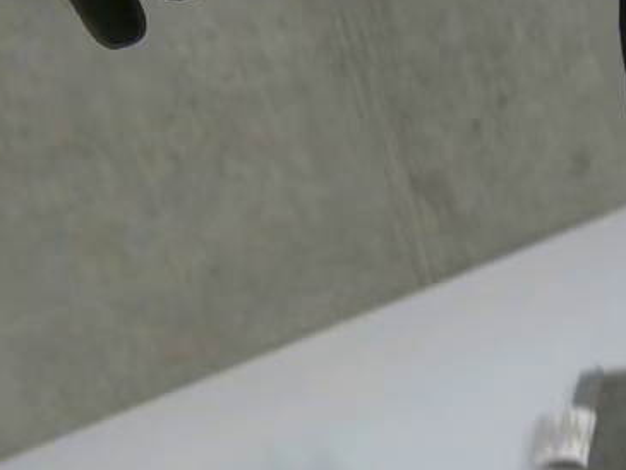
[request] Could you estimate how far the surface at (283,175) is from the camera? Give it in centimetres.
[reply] 67.7 centimetres
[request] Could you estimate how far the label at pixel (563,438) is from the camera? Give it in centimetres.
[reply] 41.8 centimetres
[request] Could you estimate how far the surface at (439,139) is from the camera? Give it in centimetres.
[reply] 70.0 centimetres
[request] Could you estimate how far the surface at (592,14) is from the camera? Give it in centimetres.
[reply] 70.1 centimetres
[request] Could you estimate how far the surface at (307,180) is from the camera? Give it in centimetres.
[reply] 68.3 centimetres
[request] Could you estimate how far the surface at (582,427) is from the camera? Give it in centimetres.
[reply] 41.8 centimetres
